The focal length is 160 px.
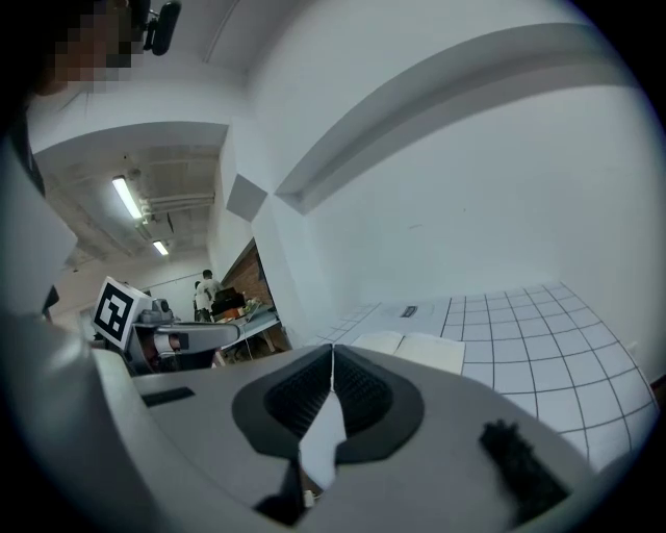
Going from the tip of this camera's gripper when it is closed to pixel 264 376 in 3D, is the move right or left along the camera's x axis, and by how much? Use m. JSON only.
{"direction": "left", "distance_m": 0.026}

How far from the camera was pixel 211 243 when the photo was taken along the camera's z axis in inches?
134.41

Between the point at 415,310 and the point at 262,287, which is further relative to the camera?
the point at 262,287

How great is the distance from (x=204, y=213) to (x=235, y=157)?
3632 mm

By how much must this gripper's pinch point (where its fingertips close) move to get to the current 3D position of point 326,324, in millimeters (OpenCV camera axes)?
(-42, 281, 772)

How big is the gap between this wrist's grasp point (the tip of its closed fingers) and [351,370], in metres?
0.029

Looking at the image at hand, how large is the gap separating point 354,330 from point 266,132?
116.6cm

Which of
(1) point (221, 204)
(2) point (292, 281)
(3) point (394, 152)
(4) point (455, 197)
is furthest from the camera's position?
(1) point (221, 204)

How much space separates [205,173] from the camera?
1997 millimetres

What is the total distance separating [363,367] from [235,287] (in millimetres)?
3357

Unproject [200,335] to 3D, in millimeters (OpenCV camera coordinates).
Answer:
(-163, 84, 147)

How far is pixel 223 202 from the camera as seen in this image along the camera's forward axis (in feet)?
6.103

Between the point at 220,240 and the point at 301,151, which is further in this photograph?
the point at 220,240

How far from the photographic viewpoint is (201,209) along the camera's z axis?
287.6cm

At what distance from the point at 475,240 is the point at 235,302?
2612 millimetres

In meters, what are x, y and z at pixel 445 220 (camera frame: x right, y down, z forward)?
(0.364, -0.153, 0.441)

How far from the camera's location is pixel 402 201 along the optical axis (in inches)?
20.61

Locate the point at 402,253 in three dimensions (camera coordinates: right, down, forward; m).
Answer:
(0.260, -0.051, 0.577)

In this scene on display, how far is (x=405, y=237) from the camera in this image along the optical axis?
553 mm

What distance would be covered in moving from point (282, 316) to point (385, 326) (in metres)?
0.788

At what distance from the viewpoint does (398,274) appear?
2.003 ft

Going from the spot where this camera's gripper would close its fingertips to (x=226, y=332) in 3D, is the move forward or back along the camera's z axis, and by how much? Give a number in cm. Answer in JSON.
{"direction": "forward", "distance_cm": 6.5}

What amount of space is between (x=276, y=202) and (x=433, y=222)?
0.770 m

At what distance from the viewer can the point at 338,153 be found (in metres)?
0.626

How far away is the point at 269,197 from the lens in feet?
2.609

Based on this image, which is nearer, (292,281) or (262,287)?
(292,281)

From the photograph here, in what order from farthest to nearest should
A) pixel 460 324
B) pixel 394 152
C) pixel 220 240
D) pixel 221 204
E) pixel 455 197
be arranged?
pixel 220 240 > pixel 221 204 > pixel 394 152 > pixel 455 197 > pixel 460 324
